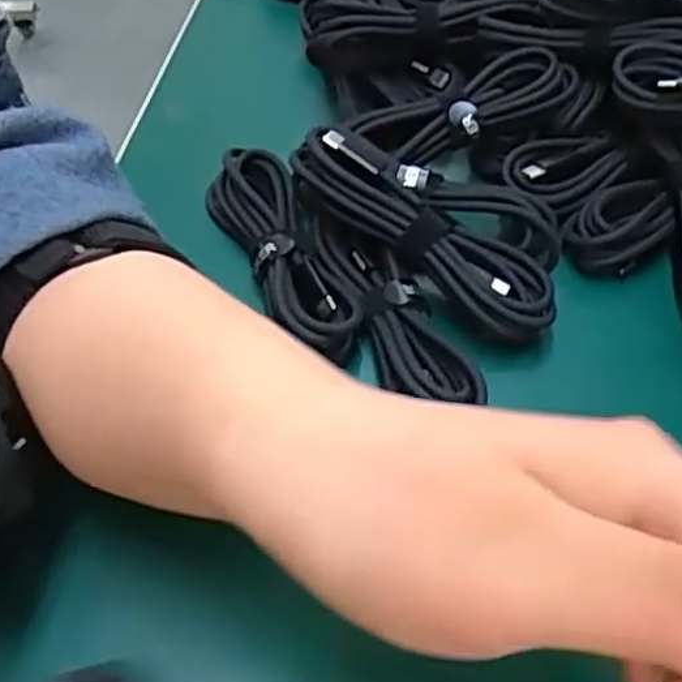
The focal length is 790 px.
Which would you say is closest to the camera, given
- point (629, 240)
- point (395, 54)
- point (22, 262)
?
point (22, 262)

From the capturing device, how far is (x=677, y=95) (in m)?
0.304

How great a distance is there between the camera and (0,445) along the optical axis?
0.199m

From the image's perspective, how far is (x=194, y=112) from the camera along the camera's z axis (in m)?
0.388

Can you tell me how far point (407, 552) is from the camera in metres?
0.135

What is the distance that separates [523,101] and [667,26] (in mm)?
69

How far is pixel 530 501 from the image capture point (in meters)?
0.133

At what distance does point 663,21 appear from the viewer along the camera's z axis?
32.4cm

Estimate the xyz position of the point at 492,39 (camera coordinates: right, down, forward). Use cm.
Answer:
(7.0, -13.8, 34.9)

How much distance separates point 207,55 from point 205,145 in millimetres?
72

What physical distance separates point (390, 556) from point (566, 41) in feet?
0.917

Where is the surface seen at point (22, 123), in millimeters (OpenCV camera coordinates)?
(-101, -70, 253)

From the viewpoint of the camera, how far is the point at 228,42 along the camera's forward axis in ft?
1.389

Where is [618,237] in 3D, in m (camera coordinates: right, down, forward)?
(0.112, -0.042, 0.310)

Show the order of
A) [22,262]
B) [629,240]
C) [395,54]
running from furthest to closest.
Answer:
[395,54], [629,240], [22,262]

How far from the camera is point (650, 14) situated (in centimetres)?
32.5

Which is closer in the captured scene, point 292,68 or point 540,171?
point 540,171

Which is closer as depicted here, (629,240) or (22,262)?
(22,262)

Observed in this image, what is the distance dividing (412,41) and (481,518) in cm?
28.9

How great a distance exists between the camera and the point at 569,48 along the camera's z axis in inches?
13.35

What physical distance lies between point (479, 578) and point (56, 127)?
209 millimetres

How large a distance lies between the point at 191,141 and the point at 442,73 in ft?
0.407

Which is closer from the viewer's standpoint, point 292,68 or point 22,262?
point 22,262
